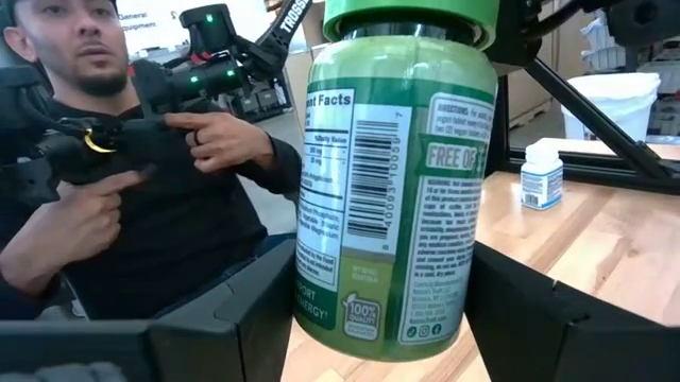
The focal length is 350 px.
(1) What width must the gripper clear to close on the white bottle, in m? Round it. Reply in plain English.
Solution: From the image, the width of the white bottle is estimated at 0.05 metres.
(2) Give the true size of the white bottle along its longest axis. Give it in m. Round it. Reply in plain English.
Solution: The true length of the white bottle, not its pixel size, is 0.09 metres.
